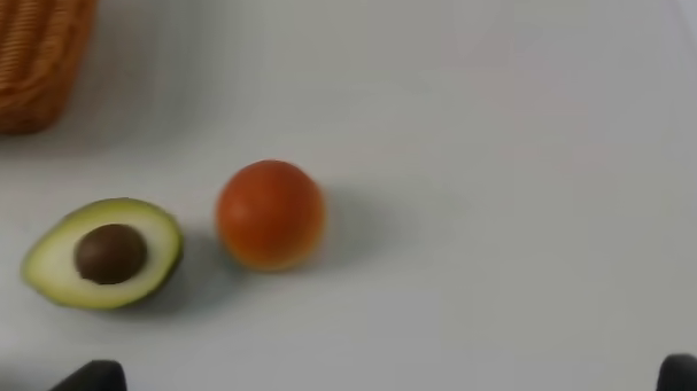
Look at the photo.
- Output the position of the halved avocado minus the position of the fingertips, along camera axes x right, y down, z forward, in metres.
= (-0.148, -0.003, 0.262)
